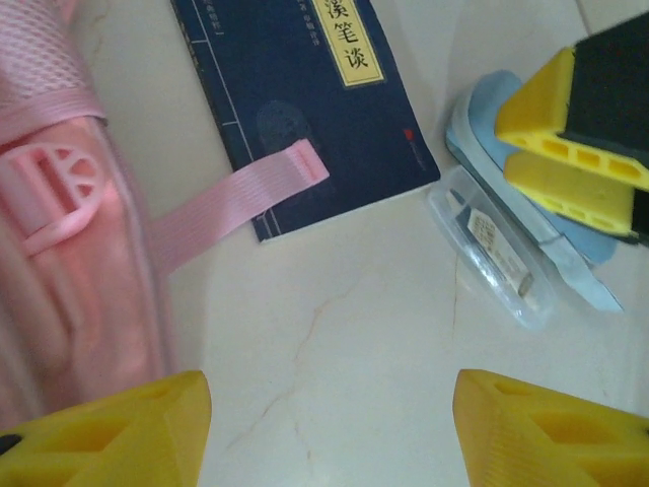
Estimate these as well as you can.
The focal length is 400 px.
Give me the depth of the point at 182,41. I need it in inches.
8.7 in
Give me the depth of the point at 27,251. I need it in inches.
5.0 in
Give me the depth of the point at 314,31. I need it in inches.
9.9 in
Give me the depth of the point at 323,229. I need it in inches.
9.5 in
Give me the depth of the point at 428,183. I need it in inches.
10.5 in
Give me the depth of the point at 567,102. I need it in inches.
5.5 in
